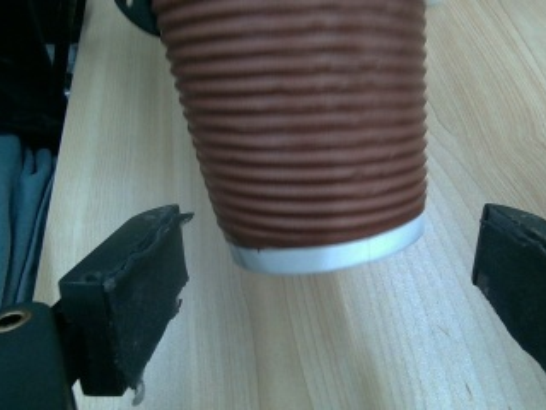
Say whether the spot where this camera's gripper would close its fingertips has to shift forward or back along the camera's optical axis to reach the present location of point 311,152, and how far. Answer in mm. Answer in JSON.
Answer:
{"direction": "back", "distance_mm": 30}

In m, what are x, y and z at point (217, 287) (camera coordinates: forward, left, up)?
(0.197, 0.029, -0.043)

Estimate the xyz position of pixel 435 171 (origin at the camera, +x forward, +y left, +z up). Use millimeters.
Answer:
(213, -97, 20)

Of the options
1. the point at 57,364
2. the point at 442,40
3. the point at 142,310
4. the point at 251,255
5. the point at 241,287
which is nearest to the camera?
the point at 57,364

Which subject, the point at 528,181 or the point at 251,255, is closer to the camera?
the point at 251,255

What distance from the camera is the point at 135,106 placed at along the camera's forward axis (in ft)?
0.90

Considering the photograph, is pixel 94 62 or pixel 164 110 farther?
pixel 94 62

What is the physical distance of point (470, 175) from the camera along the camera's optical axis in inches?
8.20

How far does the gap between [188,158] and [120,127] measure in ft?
0.20

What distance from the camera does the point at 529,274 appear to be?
7.2 cm

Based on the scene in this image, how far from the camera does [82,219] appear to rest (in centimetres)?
23.2

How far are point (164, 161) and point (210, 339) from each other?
11.9cm

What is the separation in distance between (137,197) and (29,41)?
0.20m

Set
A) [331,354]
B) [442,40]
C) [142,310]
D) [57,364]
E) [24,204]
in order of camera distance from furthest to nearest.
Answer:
1. [442,40]
2. [24,204]
3. [331,354]
4. [142,310]
5. [57,364]

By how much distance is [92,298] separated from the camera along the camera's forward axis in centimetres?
6.5

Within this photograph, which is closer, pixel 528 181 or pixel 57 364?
pixel 57 364

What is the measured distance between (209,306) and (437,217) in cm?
13.1

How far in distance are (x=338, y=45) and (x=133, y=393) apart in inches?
6.93

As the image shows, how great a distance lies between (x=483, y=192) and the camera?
0.20m

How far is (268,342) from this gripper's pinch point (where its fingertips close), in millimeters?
92

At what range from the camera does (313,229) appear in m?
0.09

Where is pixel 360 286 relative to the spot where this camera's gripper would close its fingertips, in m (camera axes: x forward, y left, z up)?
(0.075, -0.028, -0.035)

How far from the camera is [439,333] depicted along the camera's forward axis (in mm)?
169

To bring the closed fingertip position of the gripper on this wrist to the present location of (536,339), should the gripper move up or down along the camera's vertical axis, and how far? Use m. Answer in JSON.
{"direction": "down", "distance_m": 0.021}

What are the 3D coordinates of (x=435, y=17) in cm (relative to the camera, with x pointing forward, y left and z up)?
(28.1, -12.8, 14.7)

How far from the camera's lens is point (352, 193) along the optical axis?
8.5 cm

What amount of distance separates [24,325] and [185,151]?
19.3 cm
